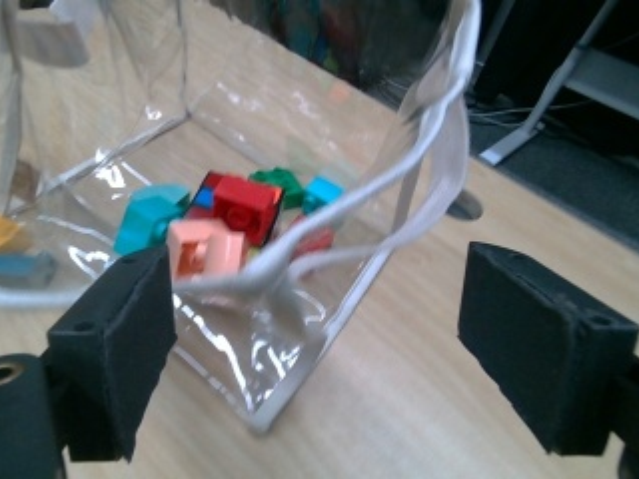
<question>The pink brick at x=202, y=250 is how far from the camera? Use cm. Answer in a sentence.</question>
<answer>Its depth is about 22.3 centimeters.</answer>
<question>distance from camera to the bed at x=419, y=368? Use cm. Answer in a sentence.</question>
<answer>I can't tell, because I don't see any bed.</answer>
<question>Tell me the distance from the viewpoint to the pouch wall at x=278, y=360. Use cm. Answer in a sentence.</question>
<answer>It's roughly 27.4 centimeters from the lens.</answer>
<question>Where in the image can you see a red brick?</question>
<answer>x=246, y=204</answer>
